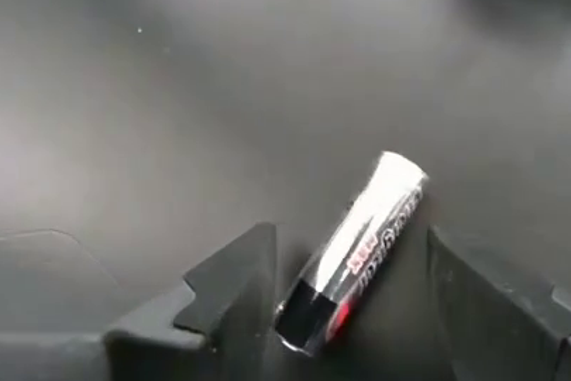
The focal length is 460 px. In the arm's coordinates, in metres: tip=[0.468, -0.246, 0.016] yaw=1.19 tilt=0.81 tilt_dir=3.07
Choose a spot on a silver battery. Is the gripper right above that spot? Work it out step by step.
Silver battery: at (360, 251)
Spot straight below the gripper: (355, 246)
Error right in the image ≈ 0.002 m
Error up in the image ≈ -0.003 m
Image right, in the arm's axes = (cos(yaw), sin(yaw)) = (cos(1.19), sin(1.19)) = (0.372, 0.928)
Image up, in the arm's axes = (-sin(yaw), cos(yaw)) = (-0.928, 0.372)
Move = error right × image right + error up × image up = 0.002 × (0.372, 0.928) + (-0.003) × (-0.928, 0.372) = (0.004, 0.001) m
New position = tip + move = (0.468, -0.246) + (0.004, 0.001) = (0.472, -0.245) m
Length of the move = √(0.004² + 0.001²) = 0.004 m
Lined up (within 0.02 m)? 0.004 < 0.02, so yes
